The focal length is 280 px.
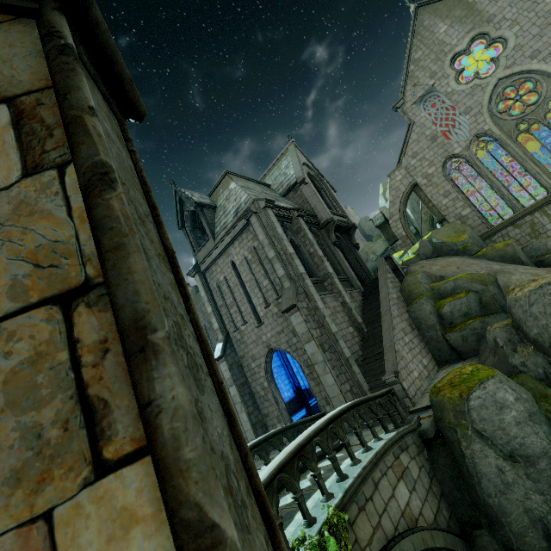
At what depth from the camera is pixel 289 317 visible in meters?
13.7

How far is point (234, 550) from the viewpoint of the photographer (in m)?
0.53

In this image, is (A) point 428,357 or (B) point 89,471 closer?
(B) point 89,471

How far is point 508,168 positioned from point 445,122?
3687 centimetres

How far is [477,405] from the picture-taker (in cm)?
778

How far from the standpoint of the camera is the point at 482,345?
40.3 ft

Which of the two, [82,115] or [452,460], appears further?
[452,460]

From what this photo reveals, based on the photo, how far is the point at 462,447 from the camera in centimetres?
758

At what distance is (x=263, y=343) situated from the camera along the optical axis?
53.6 feet

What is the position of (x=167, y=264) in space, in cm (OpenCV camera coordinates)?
(-49, -5, 125)

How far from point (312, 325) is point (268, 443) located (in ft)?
19.0

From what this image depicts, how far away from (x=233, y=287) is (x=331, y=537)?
1439 centimetres

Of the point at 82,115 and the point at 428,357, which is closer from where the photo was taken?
the point at 82,115

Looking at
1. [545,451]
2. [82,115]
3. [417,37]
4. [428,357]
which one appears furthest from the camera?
[417,37]

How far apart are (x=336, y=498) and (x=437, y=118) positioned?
2856 centimetres

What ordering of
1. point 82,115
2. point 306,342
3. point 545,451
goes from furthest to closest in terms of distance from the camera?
point 306,342 > point 545,451 > point 82,115

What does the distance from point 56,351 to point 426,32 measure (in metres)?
34.5

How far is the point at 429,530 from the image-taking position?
6562 mm

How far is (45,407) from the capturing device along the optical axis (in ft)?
2.13

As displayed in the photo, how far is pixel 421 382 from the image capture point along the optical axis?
478 inches

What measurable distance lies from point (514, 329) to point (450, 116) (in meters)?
20.9

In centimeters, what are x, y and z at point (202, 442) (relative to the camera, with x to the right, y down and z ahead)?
(-16, 37, 61)

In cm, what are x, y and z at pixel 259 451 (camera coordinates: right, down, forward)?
(-49, 542, 848)
